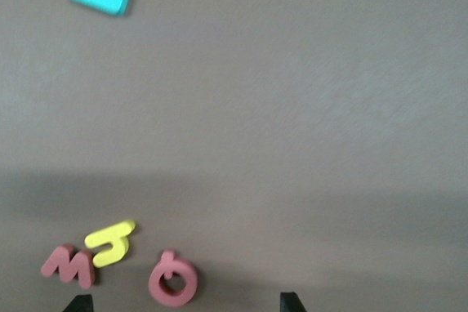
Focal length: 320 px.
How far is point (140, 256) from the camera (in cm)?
21.9
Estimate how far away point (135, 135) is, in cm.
20.8
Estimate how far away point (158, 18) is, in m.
0.198
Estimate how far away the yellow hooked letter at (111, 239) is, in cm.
21.6
